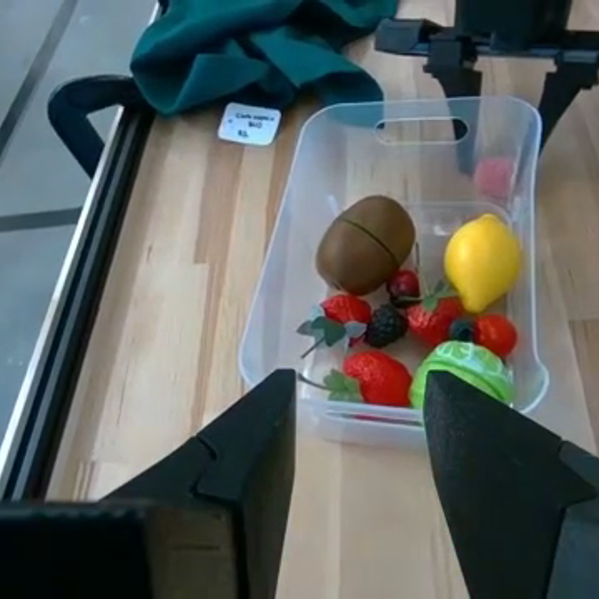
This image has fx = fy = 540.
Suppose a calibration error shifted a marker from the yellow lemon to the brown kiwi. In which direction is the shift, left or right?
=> Left.
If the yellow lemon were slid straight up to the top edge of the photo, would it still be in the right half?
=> Yes.
